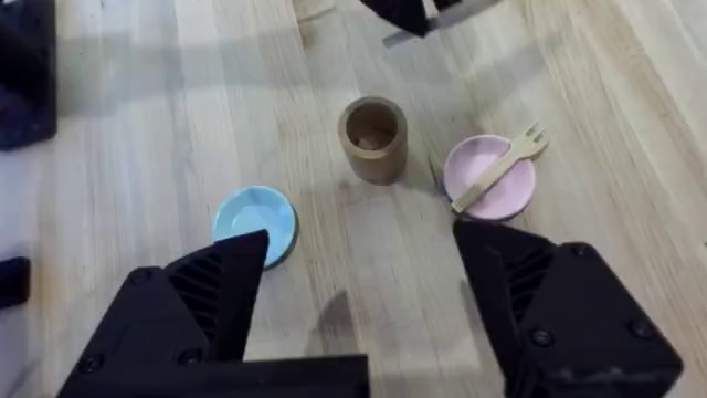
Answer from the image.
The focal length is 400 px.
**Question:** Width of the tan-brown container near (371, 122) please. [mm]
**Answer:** roughly 55 millimeters

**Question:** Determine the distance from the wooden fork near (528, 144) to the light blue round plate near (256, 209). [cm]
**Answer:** The distance is about 25.6 centimeters.

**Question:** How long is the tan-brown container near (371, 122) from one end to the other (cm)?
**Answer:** It's 7.8 centimeters long.

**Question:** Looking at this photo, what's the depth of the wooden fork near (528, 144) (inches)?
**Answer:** 14.0 inches, roughly.

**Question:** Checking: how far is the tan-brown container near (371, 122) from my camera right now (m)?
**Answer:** Maybe 0.364 meters.

